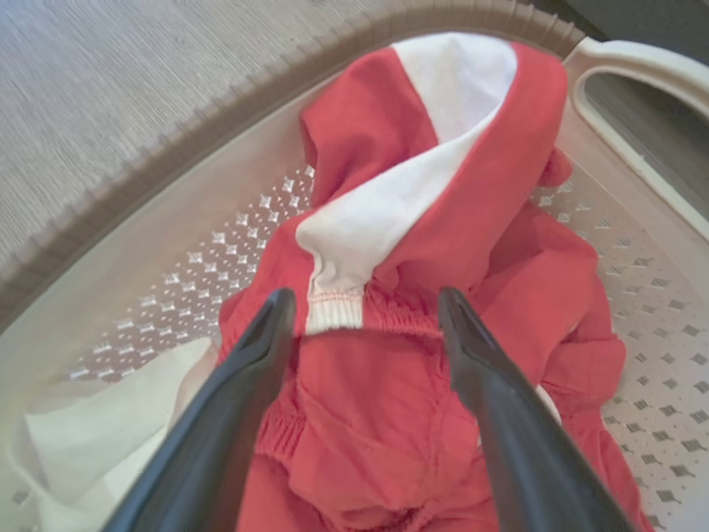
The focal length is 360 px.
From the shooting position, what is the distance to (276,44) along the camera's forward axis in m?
0.312

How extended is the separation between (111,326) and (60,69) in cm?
29.7

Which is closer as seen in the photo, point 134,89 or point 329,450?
point 329,450

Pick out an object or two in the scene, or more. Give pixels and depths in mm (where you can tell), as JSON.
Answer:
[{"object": "clothing", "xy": [467, 221]}, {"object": "basket", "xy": [689, 87], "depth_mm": 101}]

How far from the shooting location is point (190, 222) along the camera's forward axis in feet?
0.432

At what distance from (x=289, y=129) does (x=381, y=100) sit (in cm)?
3.5

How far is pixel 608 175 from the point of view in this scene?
146 millimetres

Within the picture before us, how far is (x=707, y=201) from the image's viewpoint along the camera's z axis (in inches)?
11.76

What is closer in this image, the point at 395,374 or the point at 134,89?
the point at 395,374

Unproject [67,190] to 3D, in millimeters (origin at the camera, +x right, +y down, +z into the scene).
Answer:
(-221, -59, 283)

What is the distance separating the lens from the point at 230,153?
0.122 meters

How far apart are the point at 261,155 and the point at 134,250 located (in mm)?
53

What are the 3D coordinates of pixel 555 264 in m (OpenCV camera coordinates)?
(0.091, -0.001, 0.159)

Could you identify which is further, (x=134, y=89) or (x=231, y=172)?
(x=134, y=89)

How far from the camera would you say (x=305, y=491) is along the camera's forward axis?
136 mm

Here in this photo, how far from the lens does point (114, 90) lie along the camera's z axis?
0.986 ft

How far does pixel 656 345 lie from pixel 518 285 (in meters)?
0.090

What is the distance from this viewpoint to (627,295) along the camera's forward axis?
0.179 meters
